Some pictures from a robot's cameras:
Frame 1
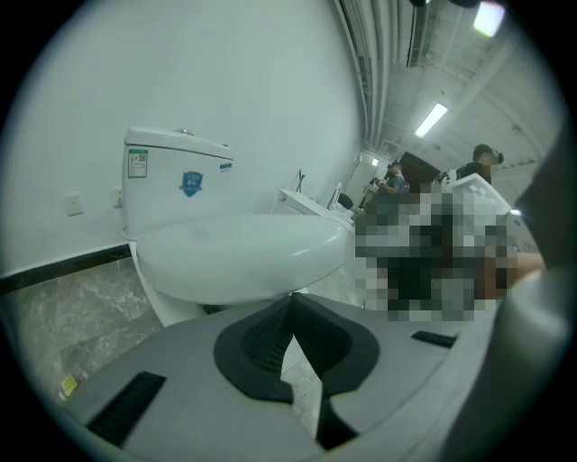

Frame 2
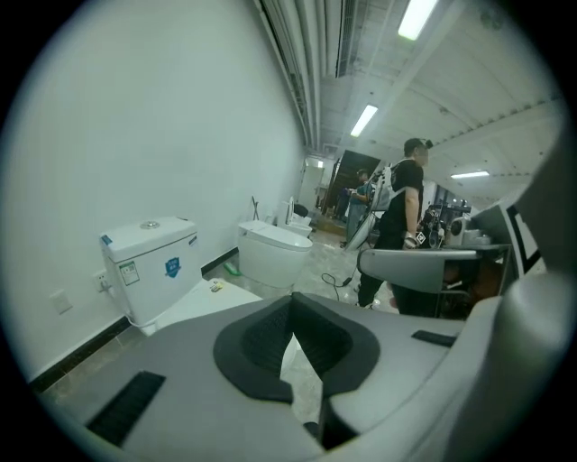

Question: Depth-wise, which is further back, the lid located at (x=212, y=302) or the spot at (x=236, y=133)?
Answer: the spot at (x=236, y=133)

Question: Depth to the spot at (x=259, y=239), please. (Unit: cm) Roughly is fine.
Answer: ~109cm

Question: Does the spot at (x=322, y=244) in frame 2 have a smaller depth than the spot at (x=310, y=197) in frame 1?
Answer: nope

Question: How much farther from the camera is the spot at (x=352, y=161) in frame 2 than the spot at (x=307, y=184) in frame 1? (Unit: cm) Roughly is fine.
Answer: 211cm

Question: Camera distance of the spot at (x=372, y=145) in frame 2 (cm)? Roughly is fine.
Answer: ~308cm

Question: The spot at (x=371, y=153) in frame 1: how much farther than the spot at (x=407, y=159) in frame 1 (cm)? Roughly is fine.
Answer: ~89cm

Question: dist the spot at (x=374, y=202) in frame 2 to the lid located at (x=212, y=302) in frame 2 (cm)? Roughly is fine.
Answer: ~126cm

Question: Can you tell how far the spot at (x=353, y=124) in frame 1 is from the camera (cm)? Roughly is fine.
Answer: ~218cm

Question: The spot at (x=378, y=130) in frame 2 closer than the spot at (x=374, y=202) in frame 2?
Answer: nope

